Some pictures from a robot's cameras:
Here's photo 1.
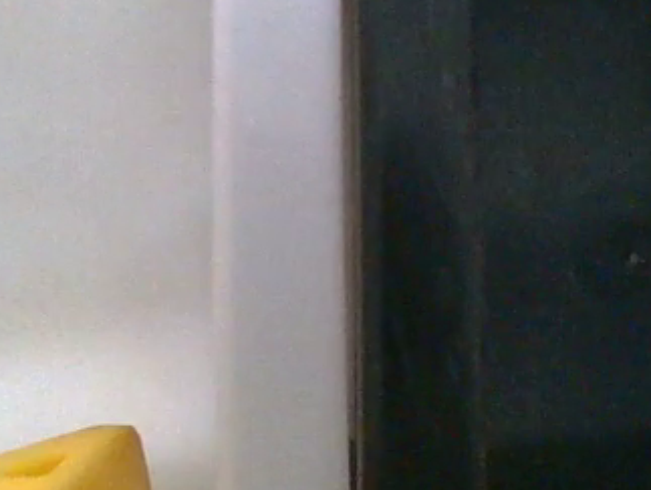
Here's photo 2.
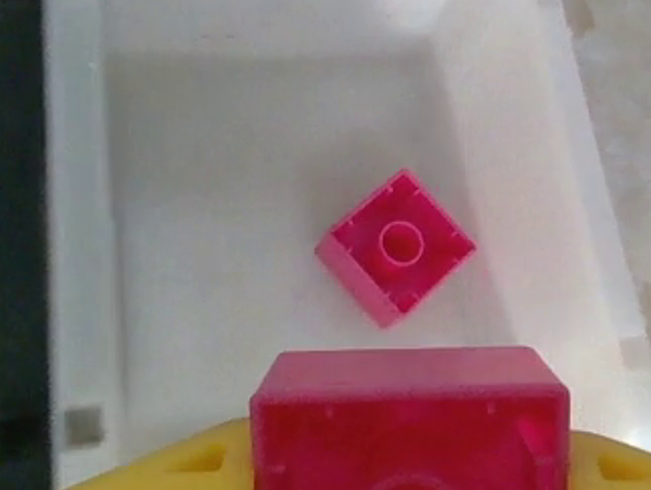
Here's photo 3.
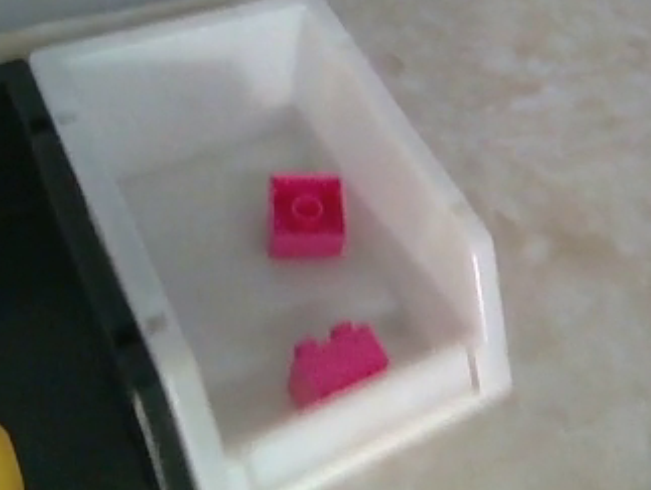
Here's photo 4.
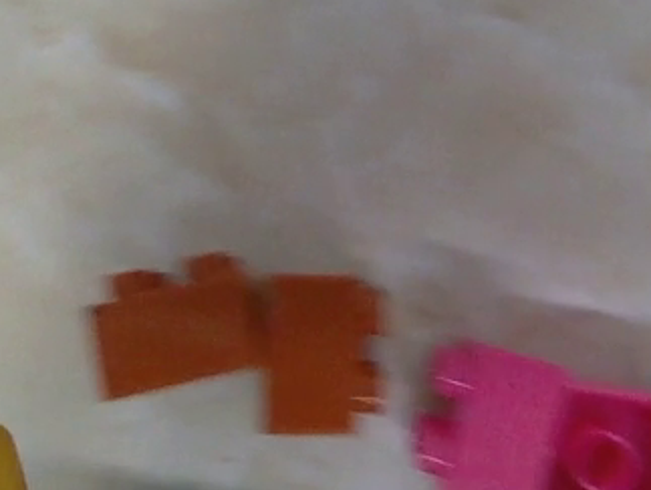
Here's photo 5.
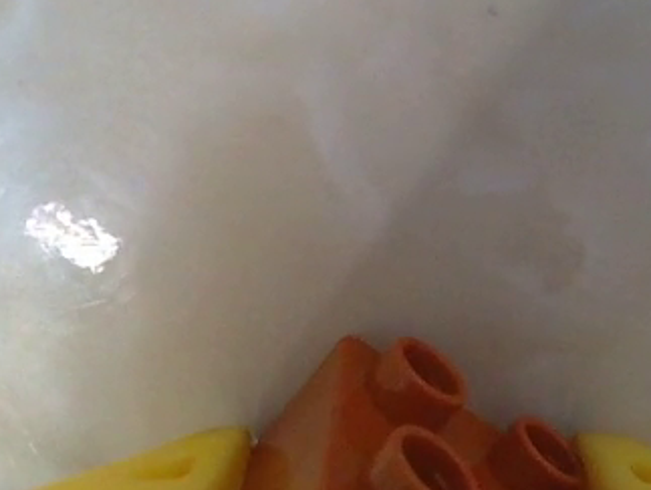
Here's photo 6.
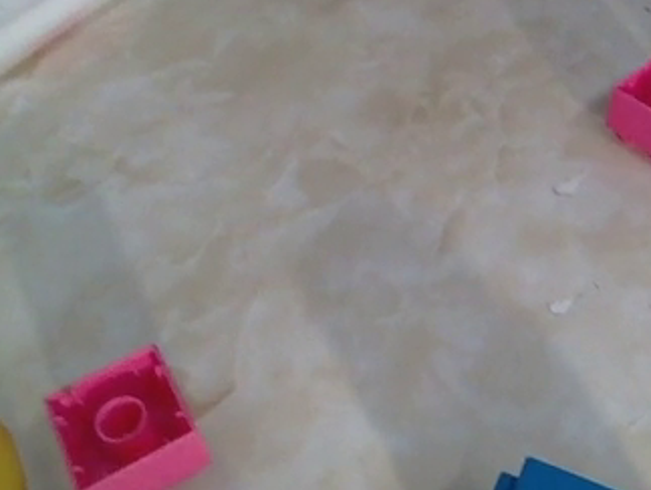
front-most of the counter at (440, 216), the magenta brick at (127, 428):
magenta brick
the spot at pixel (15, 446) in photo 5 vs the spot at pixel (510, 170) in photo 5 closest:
spot at pixel (510, 170) in photo 5
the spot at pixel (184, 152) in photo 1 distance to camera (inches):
5
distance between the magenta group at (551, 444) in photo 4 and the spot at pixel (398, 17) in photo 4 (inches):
4
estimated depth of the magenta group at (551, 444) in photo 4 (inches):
6
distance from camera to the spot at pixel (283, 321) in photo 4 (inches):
6
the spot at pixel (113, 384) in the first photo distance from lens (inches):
5
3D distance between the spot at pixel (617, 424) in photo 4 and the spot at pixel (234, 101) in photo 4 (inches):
5
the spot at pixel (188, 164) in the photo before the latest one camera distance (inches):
3
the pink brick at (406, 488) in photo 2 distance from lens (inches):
3
